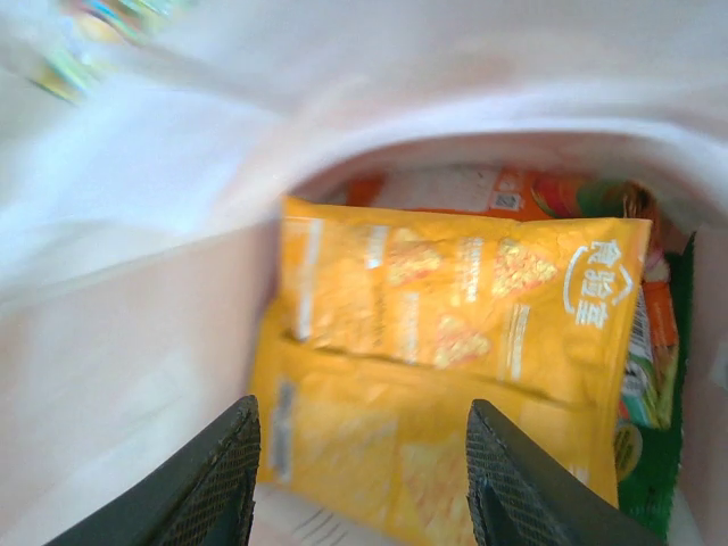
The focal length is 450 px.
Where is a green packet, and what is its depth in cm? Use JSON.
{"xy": [648, 454], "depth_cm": 17.6}
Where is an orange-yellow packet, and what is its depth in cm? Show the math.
Pixel: (524, 306)
Edges: (282, 254), (630, 318)
Span in the image = sqrt((630 - 282)^2 + (318 - 254)^2) = 354 px
Physical span: about 12.2 cm
Depth = focal length * physical span / span in the image = 450 * 12.2 / 354 = 15.5 cm
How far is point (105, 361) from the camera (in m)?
0.120
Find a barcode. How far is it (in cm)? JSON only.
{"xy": [506, 201], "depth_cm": 20.0}
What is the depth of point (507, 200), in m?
0.200
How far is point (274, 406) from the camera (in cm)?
18.9
